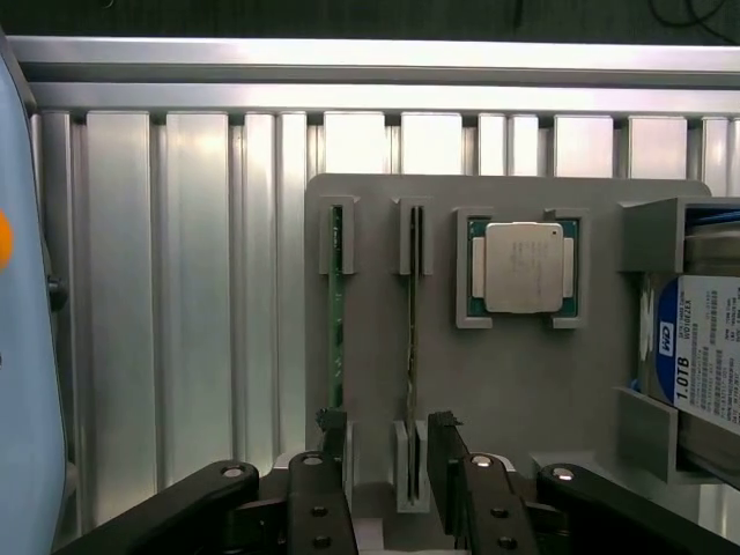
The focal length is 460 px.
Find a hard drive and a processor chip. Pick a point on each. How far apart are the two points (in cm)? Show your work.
Hard drive: at (707, 357), depth ≈ 18.3 cm
Processor chip: at (524, 267), depth ≈ 21.6 cm
Offset in the image plane ≈ 7.4 cm
Depth offset = 21.6 − 18.3 = 3.3 cm
Distance = √(offset in the image plane² + depth offset²) = √(7.4² + 3.3²) = 8.1 cm
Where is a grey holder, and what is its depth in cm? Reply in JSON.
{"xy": [382, 370], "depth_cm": 22.9}
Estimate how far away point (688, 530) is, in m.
0.084
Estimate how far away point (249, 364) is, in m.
0.233
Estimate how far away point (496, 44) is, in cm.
23.3
